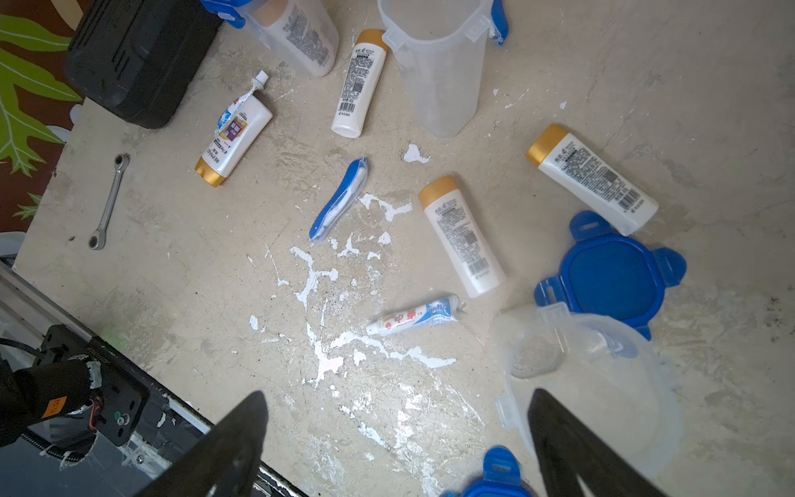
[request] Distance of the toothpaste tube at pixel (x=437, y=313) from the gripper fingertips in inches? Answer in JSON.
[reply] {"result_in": 7.8}
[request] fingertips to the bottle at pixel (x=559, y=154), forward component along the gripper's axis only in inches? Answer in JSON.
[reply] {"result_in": 8.5}
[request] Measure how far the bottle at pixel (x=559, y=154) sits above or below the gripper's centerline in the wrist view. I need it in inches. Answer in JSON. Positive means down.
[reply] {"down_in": -1.7}
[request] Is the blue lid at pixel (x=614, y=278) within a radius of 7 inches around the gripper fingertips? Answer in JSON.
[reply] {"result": false}
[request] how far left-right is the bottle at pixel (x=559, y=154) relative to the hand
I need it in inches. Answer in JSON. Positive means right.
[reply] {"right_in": 6.1}
